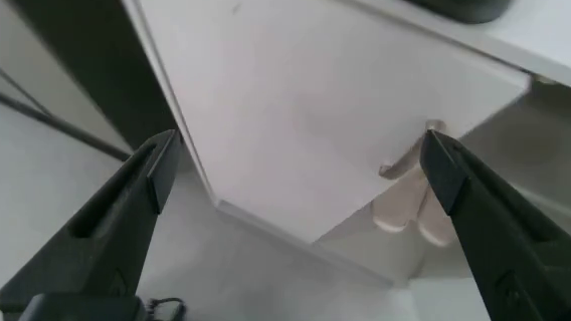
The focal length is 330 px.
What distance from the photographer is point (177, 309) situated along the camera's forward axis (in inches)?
29.58

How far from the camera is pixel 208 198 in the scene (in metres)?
0.863

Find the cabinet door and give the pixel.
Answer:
(293, 97)

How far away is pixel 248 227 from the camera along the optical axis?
85.3 centimetres

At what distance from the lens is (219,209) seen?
861 mm
